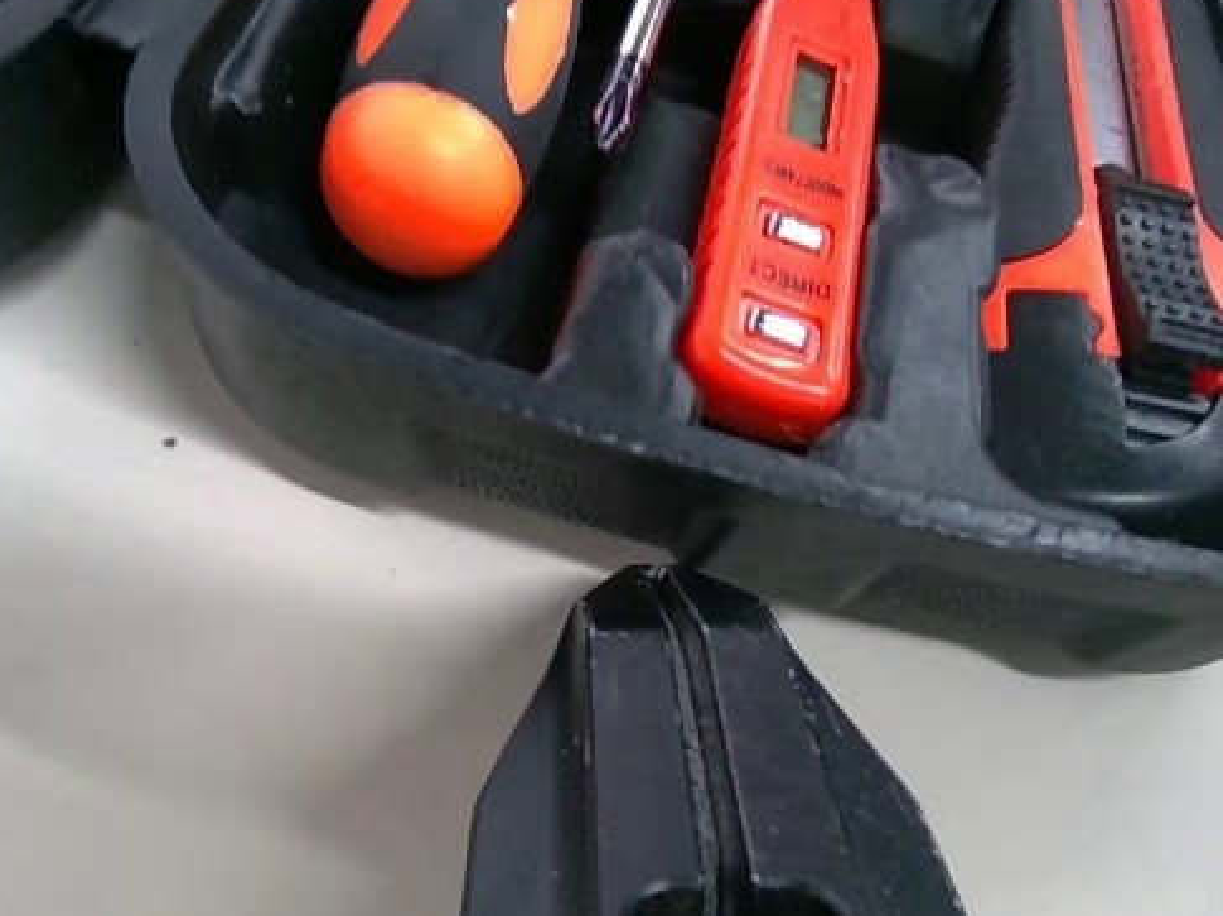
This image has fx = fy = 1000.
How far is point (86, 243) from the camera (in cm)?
11.2
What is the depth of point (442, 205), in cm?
10.0
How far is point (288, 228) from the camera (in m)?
0.103
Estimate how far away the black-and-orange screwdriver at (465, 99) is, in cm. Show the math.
True size ≈ 2.2 cm
Endpoints: (351, 61), (550, 128)
Size in the image = √((550 − 351)² + (128 − 61)²) = 210 px
Distance from the camera = focal length × true size / size in the image = 1000 × 2.2 / 210 = 10.5 cm
